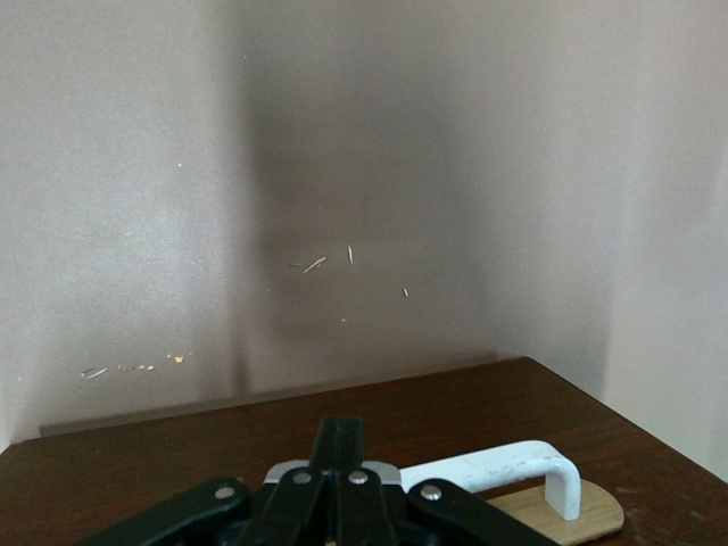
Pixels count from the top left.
1. What's the range from the camera to the white handle at column 499, row 470?
168 mm
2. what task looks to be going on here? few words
Possibly reaching for the white handle.
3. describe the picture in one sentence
A black gripper is at the bottom of the frame over a dark wooden surface, next to a white handle-like piece with a light wooden base, with a scuffed pale wall behind.
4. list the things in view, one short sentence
A black gripper, a white bent handle on a light wooden base, a dark brown wooden tabletop and a scuffed pale wall.
5. Which is closest to the camera between the surface at column 272, row 17 and the surface at column 443, row 366?
the surface at column 272, row 17
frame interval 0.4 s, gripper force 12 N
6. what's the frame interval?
0.4 s
